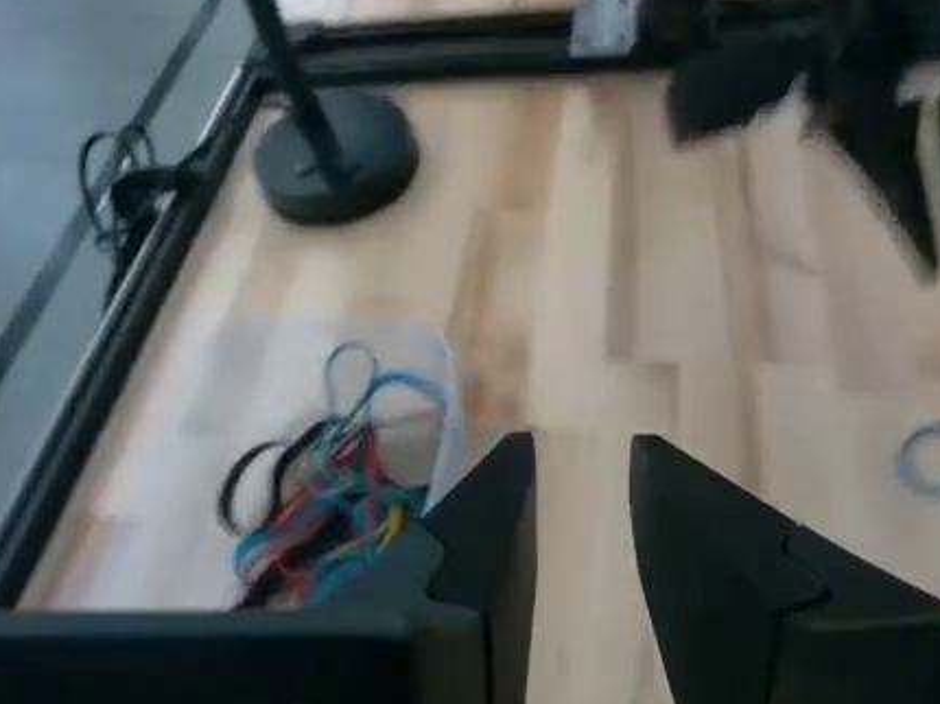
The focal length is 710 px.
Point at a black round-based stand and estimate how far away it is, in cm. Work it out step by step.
Position in the image: (311, 200)
Edge pixels: (262, 189), (408, 125)
Apparent size = sqrt((408 - 262)**2 + (189 - 125)**2) = 159 px
Actual size ~ 11.9 cm
Depth = focal length * actual size / apparent size = 710 * 11.9 / 159 = 53.1 cm
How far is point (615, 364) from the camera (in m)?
0.425
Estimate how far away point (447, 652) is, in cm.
5.2
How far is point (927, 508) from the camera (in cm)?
35.1
